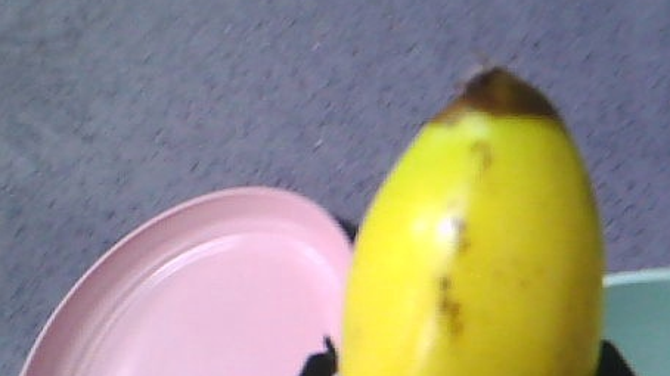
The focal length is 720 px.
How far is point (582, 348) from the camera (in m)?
0.095
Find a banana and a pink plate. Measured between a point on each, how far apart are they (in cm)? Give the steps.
Banana: pixel (471, 342), depth: about 8.8 cm
Pink plate: pixel (166, 359), depth: about 39.5 cm
Offset across the image: about 16.3 cm
Depth offset = 39.5 - 8.8 = 30.7 cm
Straight-line distance = sqrt(offset across the image^2 + depth offset^2) = sqrt(16.3^2 + 30.7^2) = 34.8 cm
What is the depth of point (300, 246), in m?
0.401
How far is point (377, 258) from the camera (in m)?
0.096
